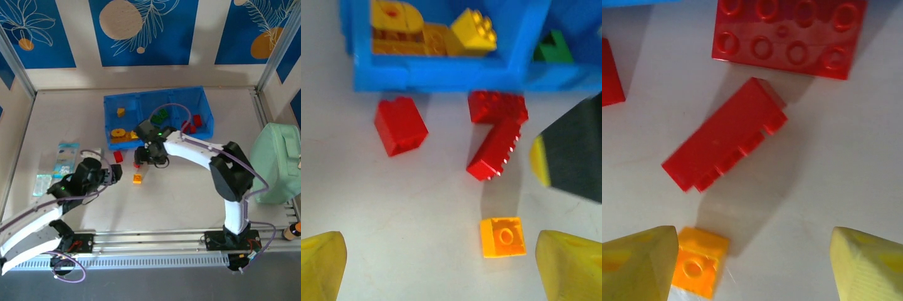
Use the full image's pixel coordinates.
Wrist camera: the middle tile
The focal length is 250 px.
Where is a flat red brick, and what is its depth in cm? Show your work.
Location: (497, 105)
Opposite edges: (469, 107), (526, 108)
Apparent size = sqrt((526 - 469)^2 + (108 - 107)^2) = 57 px
True size ≈ 6.4 cm
Depth = focal length * true size / apparent size = 250 * 6.4 / 57 = 28.1 cm
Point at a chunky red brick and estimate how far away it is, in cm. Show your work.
Location: (399, 125)
Opposite edges: (389, 100), (410, 150)
Apparent size = sqrt((410 - 389)^2 + (150 - 100)^2) = 54 px
True size ≈ 4.8 cm
Depth = focal length * true size / apparent size = 250 * 4.8 / 54 = 22.2 cm
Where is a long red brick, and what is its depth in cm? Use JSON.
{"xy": [494, 148], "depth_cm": 22.9}
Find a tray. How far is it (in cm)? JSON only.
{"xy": [424, 77], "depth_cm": 23.2}
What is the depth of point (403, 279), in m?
0.191
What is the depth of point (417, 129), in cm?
20.9
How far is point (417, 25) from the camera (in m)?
0.252
